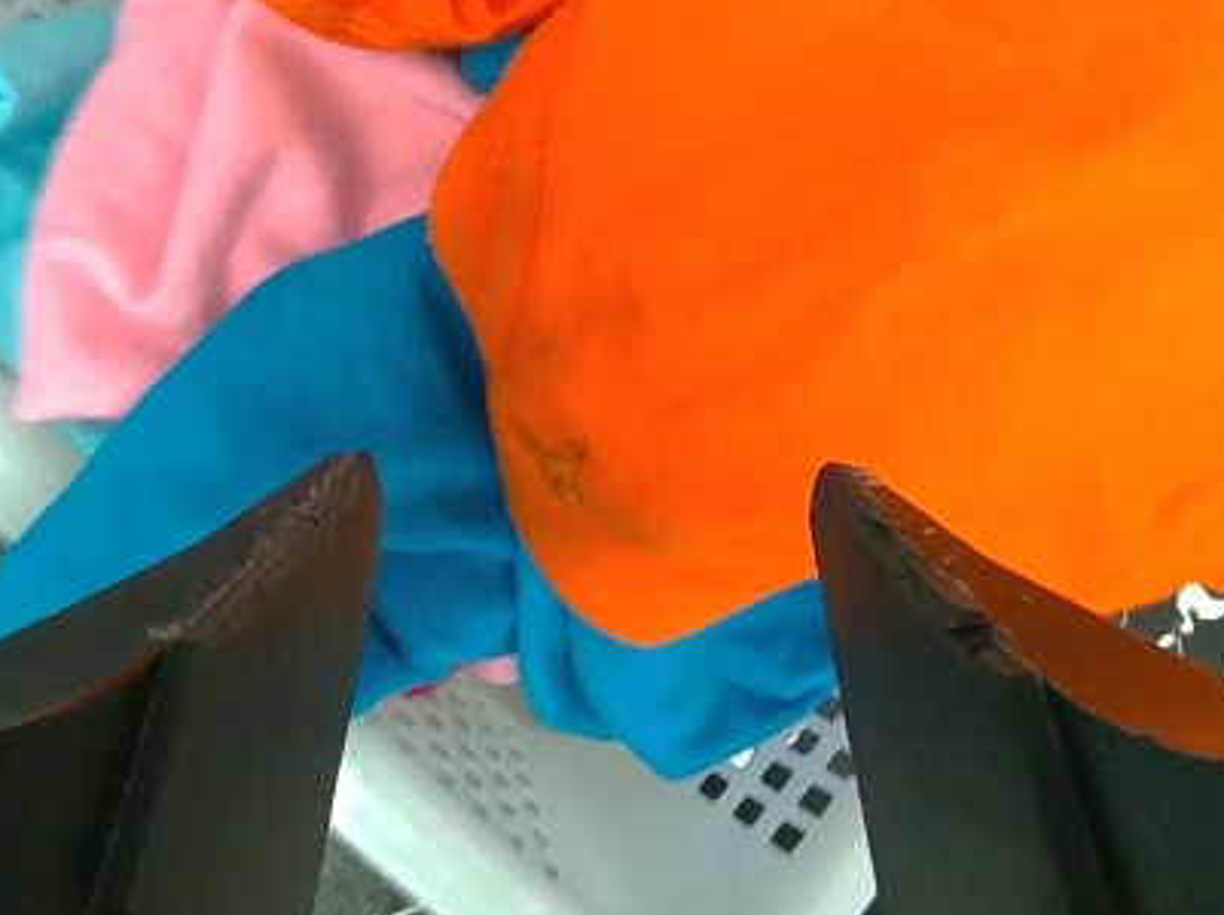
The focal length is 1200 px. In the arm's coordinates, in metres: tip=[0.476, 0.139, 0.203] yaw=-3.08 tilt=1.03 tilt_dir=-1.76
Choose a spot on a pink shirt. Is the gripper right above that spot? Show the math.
Pink shirt: at (196, 184)
Spot straight below the gripper: (434, 494)
Gap right in the image: about -0.046 m
Gap up in the image: about 0.053 m
Image right, in the arm's axes = (cos(yaw), sin(yaw)) = (cos(-3.08), sin(-3.08)) = (-0.998, -0.062)
Image up, in the arm's axes = (-sin(yaw), cos(yaw)) = (0.062, -0.998)
Move = gap right * image right + gap up * image up = -0.046 * (-0.998, -0.062) + 0.053 * (0.062, -0.998) = (0.049, -0.050) m
Target = tip + move = (0.476, 0.139) + (0.049, -0.050) = (0.525, 0.089) m
Length of the move = sqrt(0.049^2 + (-0.050)^2) = 0.070 m
Lined up (within 0.02 m)? 0.070 >= 0.02, so no
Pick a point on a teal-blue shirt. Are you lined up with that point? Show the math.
Teal-blue shirt: at (285, 428)
Spot straight below the gripper: (434, 494)
Gap right in the image: about -0.029 m
Gap up in the image: about 0.011 m
Image right, in the arm's axes = (cos(yaw), sin(yaw)) = (cos(-3.08), sin(-3.08)) = (-0.998, -0.062)
Image up, in the arm's axes = (-sin(yaw), cos(yaw)) = (0.062, -0.998)
Move = gap right * image right + gap up * image up = -0.029 * (-0.998, -0.062) + 0.011 * (0.062, -0.998) = (0.030, -0.009) m
Target = tip + move = (0.476, 0.139) + (0.030, -0.009) = (0.506, 0.130) m
Length of the move = sqrt(0.030^2 + (-0.009)^2) = 0.031 m
Lined up (within 0.02 m)? 0.031 >= 0.02, so no
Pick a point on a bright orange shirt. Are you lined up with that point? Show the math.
Bright orange shirt: at (944, 59)
Spot straight below the gripper: (434, 494)
Gap right in the image: about 0.071 m
Gap up in the image: about 0.075 m
Image right, in the arm's axes = (cos(yaw), sin(yaw)) = (cos(-3.08), sin(-3.08)) = (-0.998, -0.062)
Image up, in the arm's axes = (-sin(yaw), cos(yaw)) = (0.062, -0.998)
Move = gap right * image right + gap up * image up = 0.071 * (-0.998, -0.062) + 0.075 * (0.062, -0.998) = (-0.066, -0.079) m
Target = tip + move = (0.476, 0.139) + (-0.066, -0.079) = (0.410, 0.060) m
Length of the move = sqrt((-0.066)^2 + (-0.079)^2) = 0.103 m
Lined up (within 0.02 m)? 0.103 >= 0.02, so no
